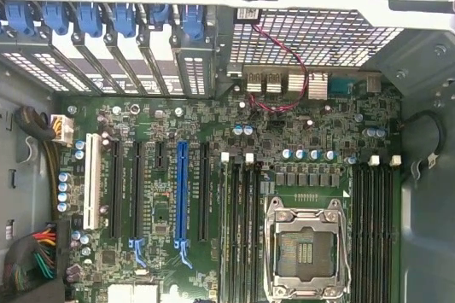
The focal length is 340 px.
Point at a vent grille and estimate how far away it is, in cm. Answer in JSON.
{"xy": [329, 37], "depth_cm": 23.6}
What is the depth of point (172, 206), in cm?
31.9
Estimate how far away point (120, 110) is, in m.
0.321
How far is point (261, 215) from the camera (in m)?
0.319
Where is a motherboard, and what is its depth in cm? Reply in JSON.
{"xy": [222, 201], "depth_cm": 31.8}
